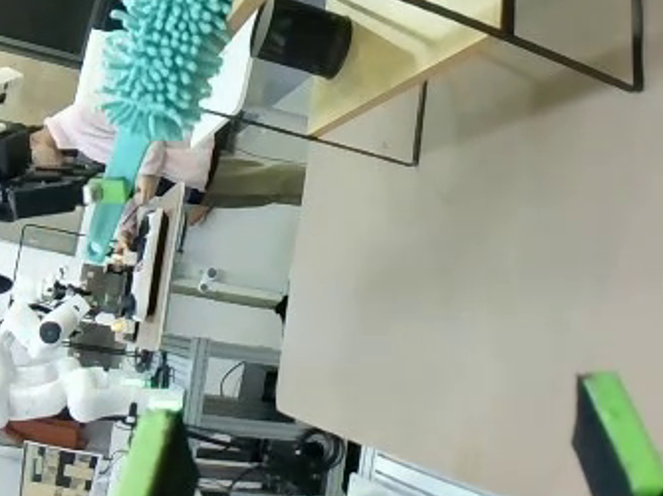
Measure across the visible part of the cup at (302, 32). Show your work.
Real size ≈ 7.7 cm
Endpoints: (292, 67), (311, 5)
Apparent size = sqrt((311 - 292)^2 + (67 - 5)^2) = 65 px
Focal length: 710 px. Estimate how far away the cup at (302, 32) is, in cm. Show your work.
Depth = focal length * real size / apparent size = 710 * 7.7 / 65 = 84.1 cm
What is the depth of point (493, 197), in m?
0.775
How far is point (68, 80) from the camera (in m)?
5.617
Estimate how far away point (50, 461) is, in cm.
279.5
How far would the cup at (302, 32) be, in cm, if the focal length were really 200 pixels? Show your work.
Depth = focal length * real size / apparent size = 200 * 7.7 / 65 = 23.7 cm
